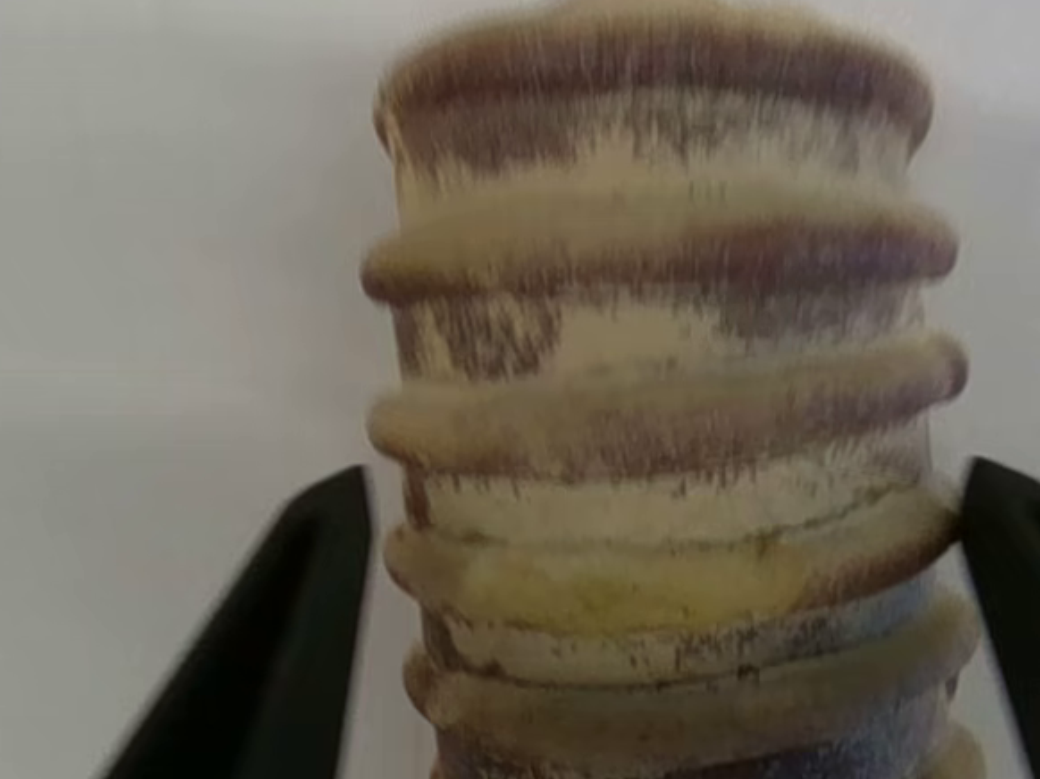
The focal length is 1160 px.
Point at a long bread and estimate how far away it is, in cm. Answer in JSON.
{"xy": [672, 610], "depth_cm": 10.8}
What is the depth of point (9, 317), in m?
0.160
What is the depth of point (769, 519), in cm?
10.8
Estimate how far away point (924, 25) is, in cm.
13.6
